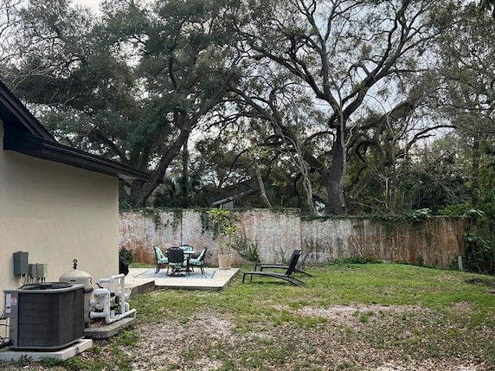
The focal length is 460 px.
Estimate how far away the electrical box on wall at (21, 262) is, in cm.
569.5
